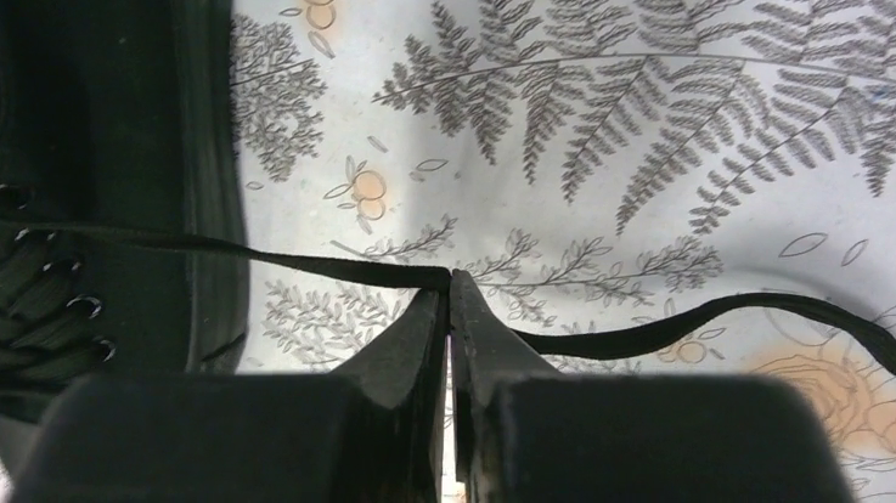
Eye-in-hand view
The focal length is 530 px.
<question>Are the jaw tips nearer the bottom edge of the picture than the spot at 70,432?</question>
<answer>No.</answer>
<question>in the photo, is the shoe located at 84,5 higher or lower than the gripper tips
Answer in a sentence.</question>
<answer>The shoe located at 84,5 is higher in the photo.</answer>
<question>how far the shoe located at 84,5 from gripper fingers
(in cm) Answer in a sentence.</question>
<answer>It's 11.4 cm.</answer>
